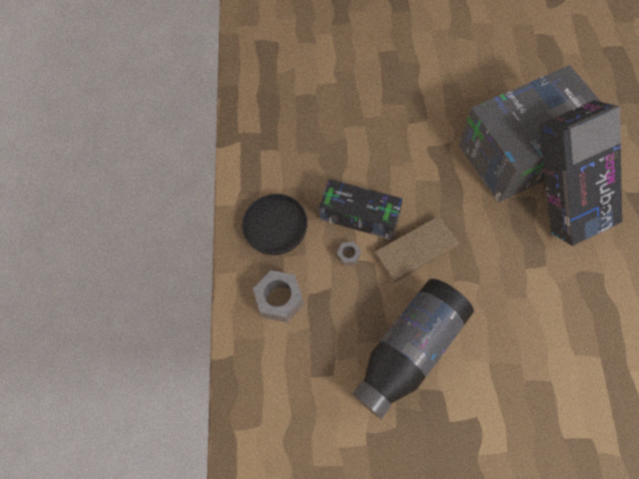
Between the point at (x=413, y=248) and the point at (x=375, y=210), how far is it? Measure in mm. 50 mm
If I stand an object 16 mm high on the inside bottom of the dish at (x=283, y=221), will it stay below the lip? No
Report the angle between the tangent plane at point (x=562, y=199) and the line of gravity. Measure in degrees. 0 degrees
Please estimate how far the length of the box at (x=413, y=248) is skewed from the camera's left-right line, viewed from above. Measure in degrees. 30 degrees
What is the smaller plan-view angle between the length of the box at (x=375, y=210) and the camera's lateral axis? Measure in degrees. 18 degrees
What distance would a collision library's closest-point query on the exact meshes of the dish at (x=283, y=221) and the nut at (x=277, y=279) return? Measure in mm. 19 mm
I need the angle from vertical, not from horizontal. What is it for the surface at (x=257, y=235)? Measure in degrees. 90 degrees
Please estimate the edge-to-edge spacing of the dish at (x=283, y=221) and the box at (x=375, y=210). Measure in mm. 12 mm
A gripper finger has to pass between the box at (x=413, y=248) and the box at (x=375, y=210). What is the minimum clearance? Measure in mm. 4 mm
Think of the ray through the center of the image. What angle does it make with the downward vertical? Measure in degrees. 23 degrees
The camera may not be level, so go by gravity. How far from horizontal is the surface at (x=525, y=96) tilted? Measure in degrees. 0 degrees
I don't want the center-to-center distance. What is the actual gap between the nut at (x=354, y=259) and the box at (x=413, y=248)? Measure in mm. 12 mm
